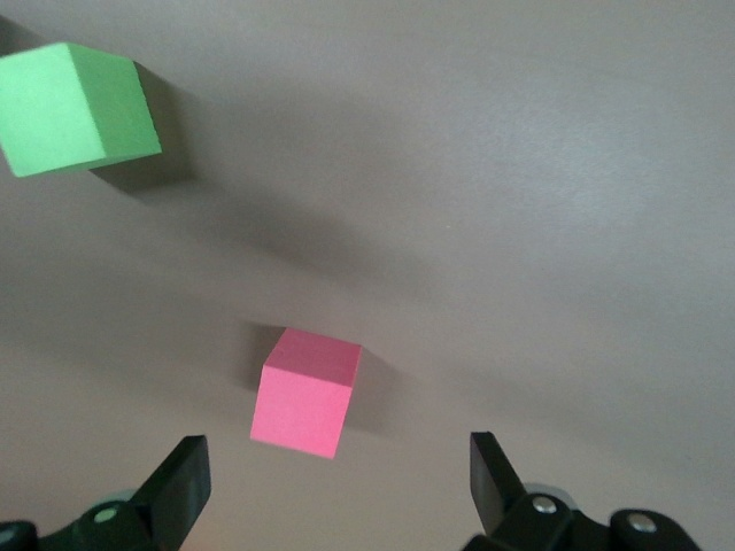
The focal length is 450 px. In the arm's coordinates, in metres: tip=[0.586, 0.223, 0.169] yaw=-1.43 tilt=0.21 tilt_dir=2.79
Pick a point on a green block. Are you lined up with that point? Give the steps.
Green block: pixel (75, 114)
Going straight down, the gripper lands at: (376, 290)
Offset right in the image: about -0.162 m
Offset up in the image: about 0.121 m
Image right, in the arm's axes = (cos(yaw), sin(yaw)) = (cos(-1.43), sin(-1.43)) = (0.140, -0.990)
Image up, in the arm's axes = (-sin(yaw), cos(yaw)) = (0.990, 0.140)
Move = offset right * image right + offset up * image up = -0.162 * (0.140, -0.990) + 0.121 * (0.990, 0.140) = (0.097, 0.177) m
New position = tip + move = (0.586, 0.223) + (0.097, 0.177) = (0.683, 0.400) m
Distance to move = sqrt(0.097^2 + 0.177^2) = 0.202 m
Lined up (within 0.02 m)? 0.202 >= 0.02, so no
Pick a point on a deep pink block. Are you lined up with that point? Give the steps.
Deep pink block: pixel (310, 370)
Going straight down, the gripper lands at: (376, 290)
Offset right in the image: about -0.040 m
Offset up in the image: about -0.038 m
Image right, in the arm's axes = (cos(yaw), sin(yaw)) = (cos(-1.43), sin(-1.43)) = (0.140, -0.990)
Image up, in the arm's axes = (-sin(yaw), cos(yaw)) = (0.990, 0.140)
Move = offset right * image right + offset up * image up = -0.040 * (0.140, -0.990) + (-0.038) * (0.990, 0.140) = (-0.043, 0.034) m
New position = tip + move = (0.586, 0.223) + (-0.043, 0.034) = (0.543, 0.257) m
Distance to move = sqrt((-0.043)^2 + 0.034^2) = 0.055 m
Lined up (within 0.02 m)? 0.055 >= 0.02, so no
